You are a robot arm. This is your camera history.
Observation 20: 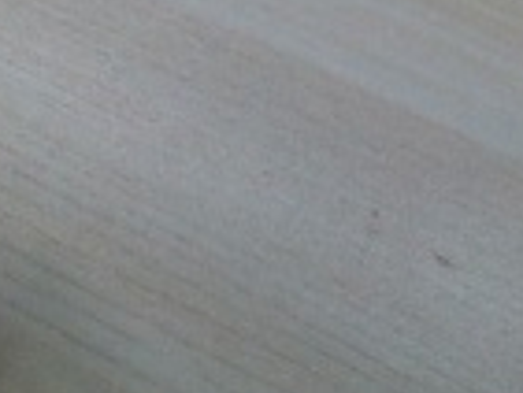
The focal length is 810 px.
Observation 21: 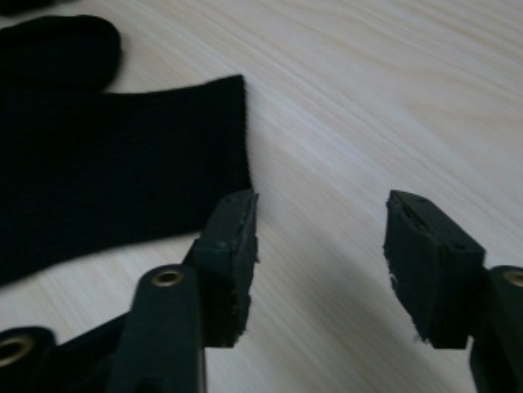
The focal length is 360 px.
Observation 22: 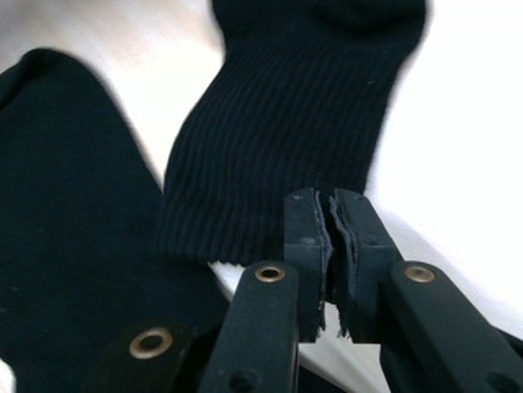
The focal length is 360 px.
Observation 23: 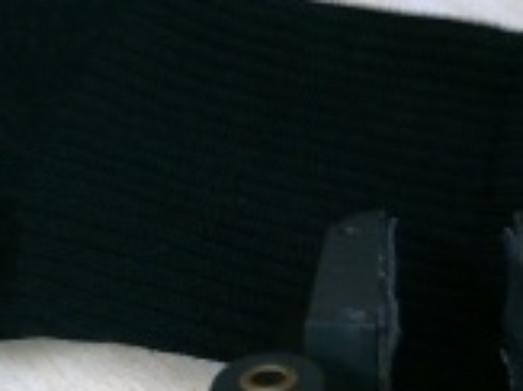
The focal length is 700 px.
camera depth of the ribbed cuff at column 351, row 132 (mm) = 123
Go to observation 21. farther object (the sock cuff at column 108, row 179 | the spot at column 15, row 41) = spot at column 15, row 41
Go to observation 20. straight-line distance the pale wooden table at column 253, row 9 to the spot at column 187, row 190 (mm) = 32
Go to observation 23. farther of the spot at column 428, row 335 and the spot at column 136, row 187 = spot at column 136, row 187
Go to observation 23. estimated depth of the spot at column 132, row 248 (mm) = 119
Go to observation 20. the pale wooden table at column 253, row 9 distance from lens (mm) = 123
